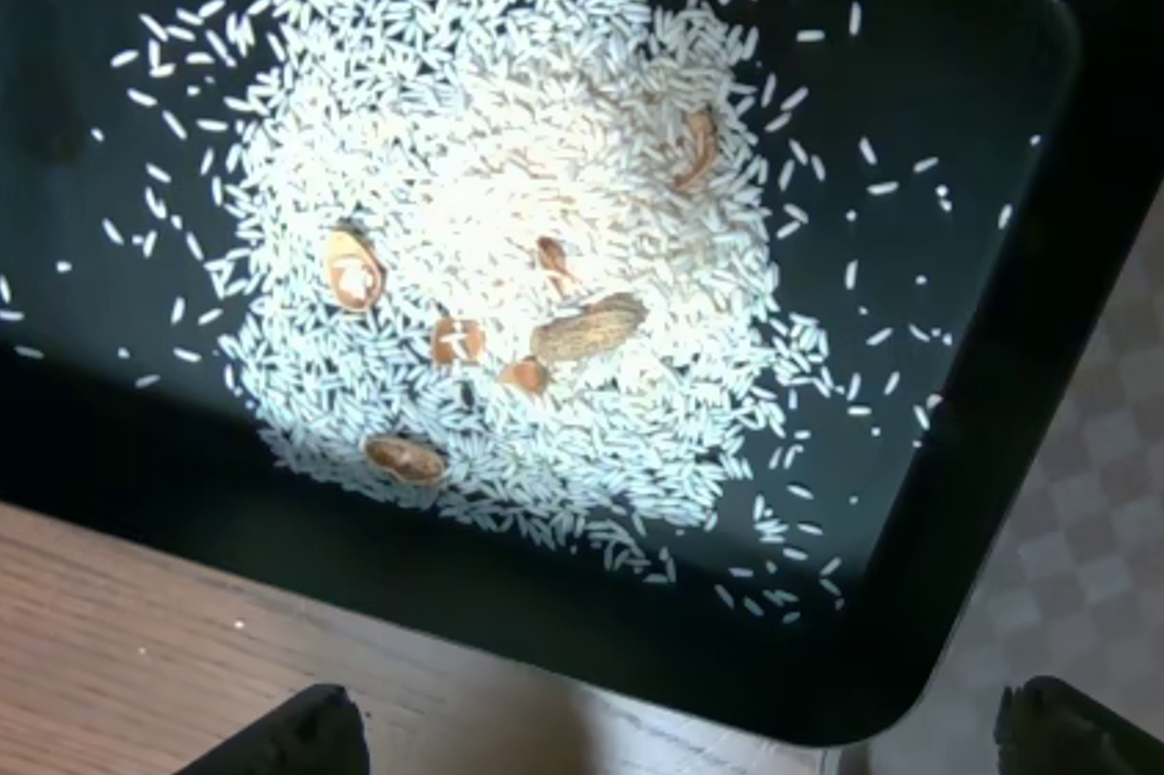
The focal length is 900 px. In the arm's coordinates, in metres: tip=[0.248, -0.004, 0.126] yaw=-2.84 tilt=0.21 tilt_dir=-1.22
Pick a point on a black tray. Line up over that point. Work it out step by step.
Black tray: at (1038, 12)
Where the gripper would land: (675, 418)
Offset right in the picture ≈ 0.080 m
Offset up in the picture ≈ 0.096 m
Picture right, in the arm's axes = (cos(yaw), sin(yaw)) = (cos(-2.84), sin(-2.84)) = (-0.955, -0.297)
Picture up, in the arm's axes = (-sin(yaw), cos(yaw)) = (0.297, -0.955)
Move = offset right × picture right + offset up × picture up = 0.080 × (-0.955, -0.297) + 0.096 × (0.297, -0.955) = (-0.048, -0.115) m
Goal = tip + move = (0.248, -0.004) + (-0.048, -0.115) = (0.200, -0.119) m
Distance to move = √((-0.048)² + (-0.115)²) = 0.125 m
Lined up already (within 0.02 m)? 0.125 ≥ 0.02, so no
